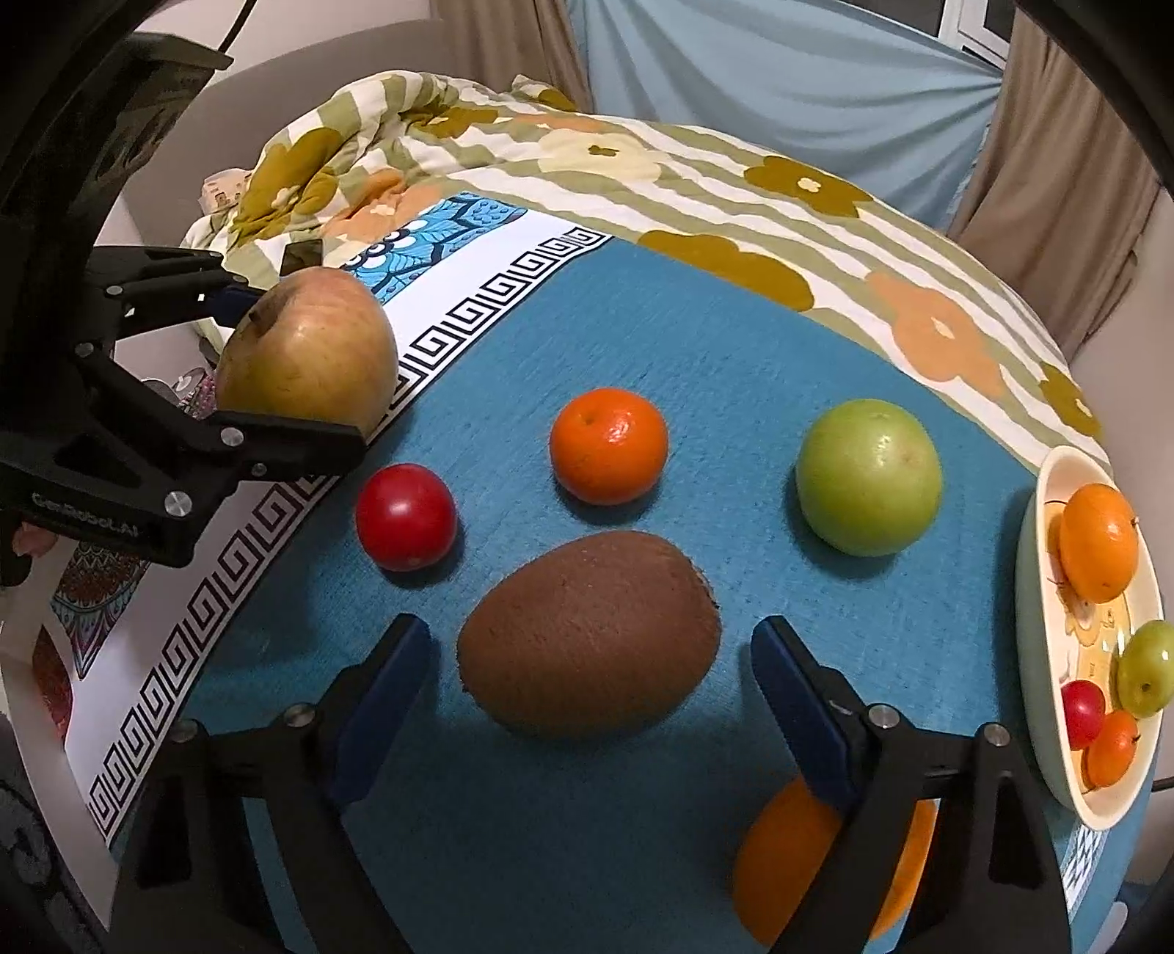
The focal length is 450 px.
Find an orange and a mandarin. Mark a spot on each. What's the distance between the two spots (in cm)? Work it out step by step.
Orange: pixel (779, 861), depth ≈ 6.7 cm
Mandarin: pixel (608, 446), depth ≈ 12.6 cm
Difference across the image ≈ 10.0 cm
Depth difference = 12.6 - 6.7 = 5.9 cm
Straight-line distance = √(difference across the image² + depth difference²) = √(10.0² + 5.9²) = 11.6 cm
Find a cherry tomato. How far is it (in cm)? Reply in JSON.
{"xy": [406, 515], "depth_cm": 11.7}
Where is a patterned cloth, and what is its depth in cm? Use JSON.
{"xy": [469, 309], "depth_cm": 19.5}
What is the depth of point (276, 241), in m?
0.565
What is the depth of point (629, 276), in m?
0.214
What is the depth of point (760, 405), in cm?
17.3
